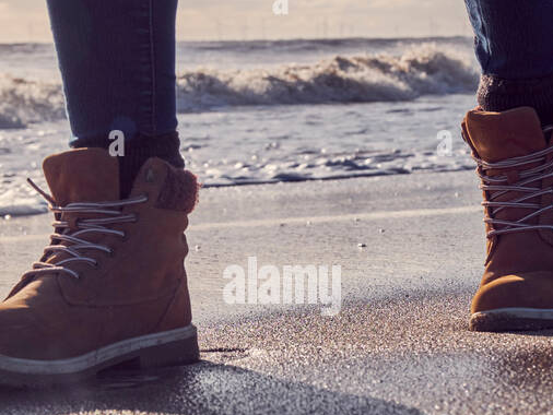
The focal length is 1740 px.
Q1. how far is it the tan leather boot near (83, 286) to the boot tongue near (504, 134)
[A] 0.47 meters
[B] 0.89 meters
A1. [A]

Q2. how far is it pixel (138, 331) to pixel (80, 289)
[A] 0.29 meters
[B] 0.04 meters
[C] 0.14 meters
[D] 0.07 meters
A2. [D]

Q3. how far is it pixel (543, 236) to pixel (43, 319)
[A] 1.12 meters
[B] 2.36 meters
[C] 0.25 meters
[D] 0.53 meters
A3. [D]

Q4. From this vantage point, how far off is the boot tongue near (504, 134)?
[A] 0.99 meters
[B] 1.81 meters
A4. [B]

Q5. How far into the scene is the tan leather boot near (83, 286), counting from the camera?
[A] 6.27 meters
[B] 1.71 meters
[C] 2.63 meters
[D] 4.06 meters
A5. [B]

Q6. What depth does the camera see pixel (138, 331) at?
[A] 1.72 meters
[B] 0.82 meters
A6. [A]

